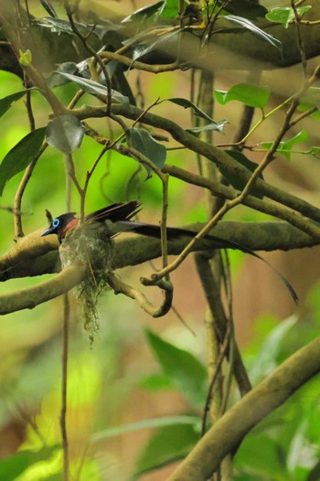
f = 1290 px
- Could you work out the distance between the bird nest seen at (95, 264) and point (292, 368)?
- 1.6 ft
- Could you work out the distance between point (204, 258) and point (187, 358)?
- 0.7 ft
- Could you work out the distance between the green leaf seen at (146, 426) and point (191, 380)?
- 0.4 ft
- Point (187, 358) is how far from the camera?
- 7.2 ft
